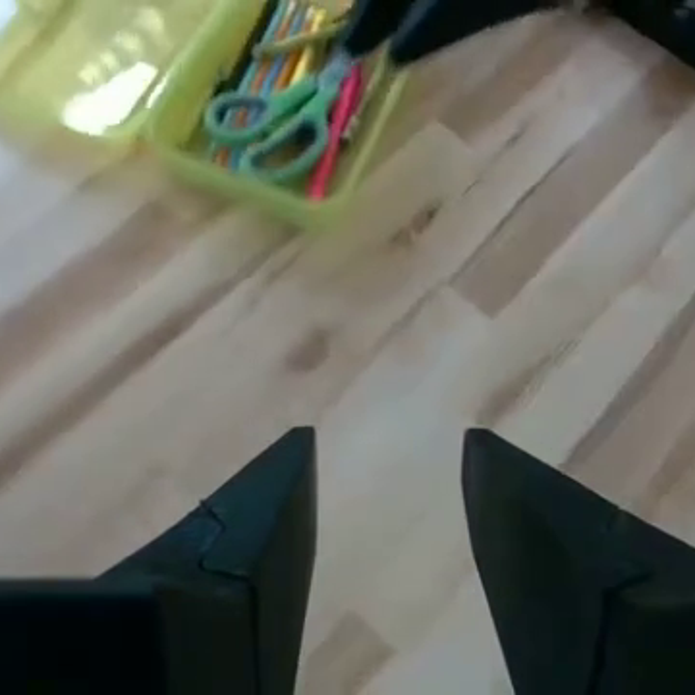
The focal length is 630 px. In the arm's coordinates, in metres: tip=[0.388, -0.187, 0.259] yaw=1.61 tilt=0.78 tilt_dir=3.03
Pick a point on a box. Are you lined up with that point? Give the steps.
Box: pixel (182, 132)
Going straight down, the gripper lands at: (296, 577)
Offset right in the image ~ -0.087 m
Offset up in the image ~ 0.288 m
Image right, in the arm's axes = (cos(yaw), sin(yaw)) = (cos(1.61), sin(1.61)) = (-0.039, 0.999)
Image up, in the arm's axes = (-sin(yaw), cos(yaw)) = (-0.999, -0.039)
Move = offset right * image right + offset up * image up = -0.087 * (-0.039, 0.999) + 0.288 * (-0.999, -0.039) = (-0.284, -0.098) m
Goal = tip + move = (0.388, -0.187) + (-0.284, -0.098) = (0.104, -0.285) m
Distance to move = sqrt((-0.284)**2 + (-0.098)**2) = 0.300 m
Lined up (within 0.02 m)? 0.300 >= 0.02, so no
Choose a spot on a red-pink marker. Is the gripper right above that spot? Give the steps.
Red-pink marker: pixel (338, 122)
Going straight down, the gripper lands at: (296, 577)
Offset right in the image ~ 0.021 m
Offset up in the image ~ 0.297 m
Image right, in the arm's axes = (cos(yaw), sin(yaw)) = (cos(1.61), sin(1.61)) = (-0.039, 0.999)
Image up, in the arm's axes = (-sin(yaw), cos(yaw)) = (-0.999, -0.039)
Move = offset right * image right + offset up * image up = 0.021 * (-0.039, 0.999) + 0.297 * (-0.999, -0.039) = (-0.298, 0.009) m
Goal = tip + move = (0.388, -0.187) + (-0.298, 0.009) = (0.090, -0.178) m
Distance to move = sqrt((-0.298)**2 + 0.009**2) = 0.298 m
Lined up (within 0.02 m)? 0.298 >= 0.02, so no
